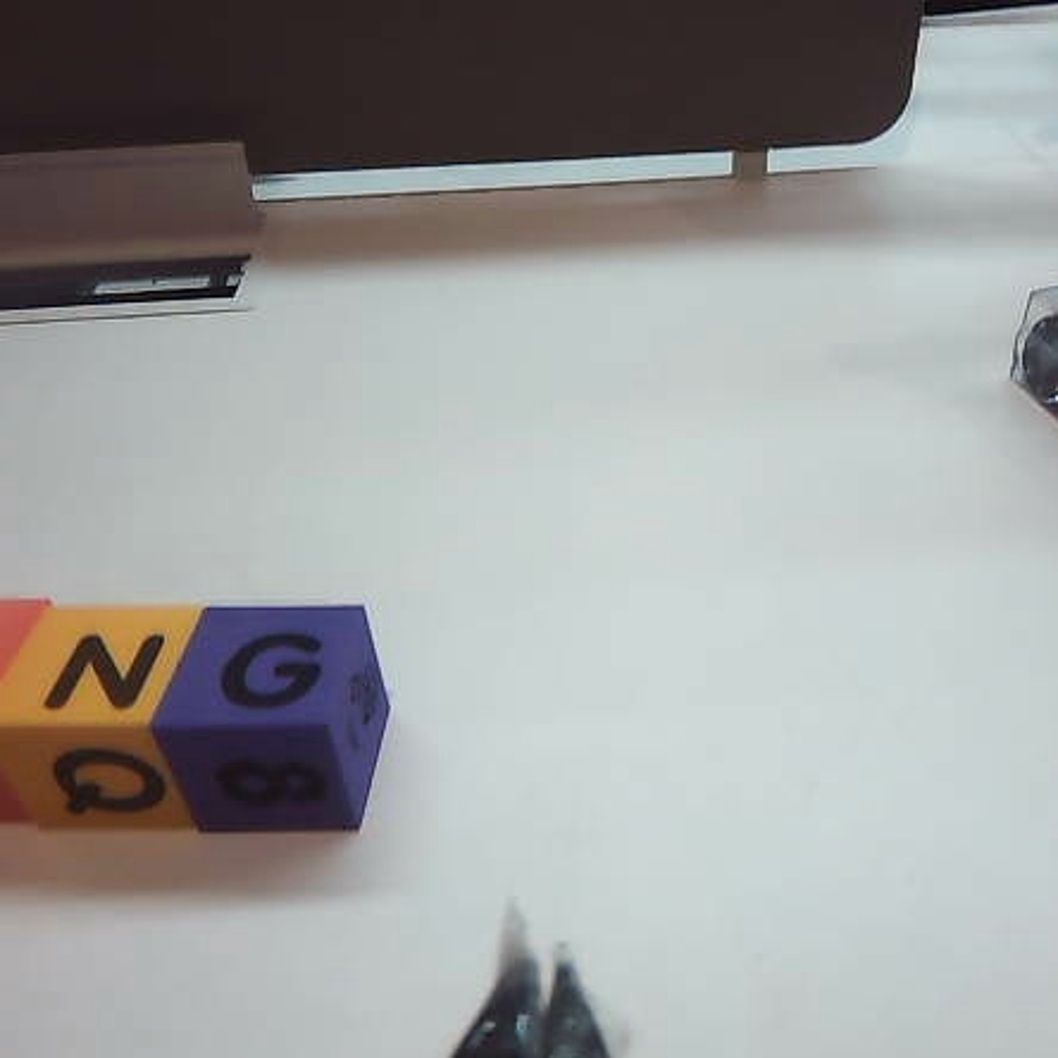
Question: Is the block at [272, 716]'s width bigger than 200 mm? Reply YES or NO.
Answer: NO

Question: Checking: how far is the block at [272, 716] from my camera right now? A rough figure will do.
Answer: About 31 cm

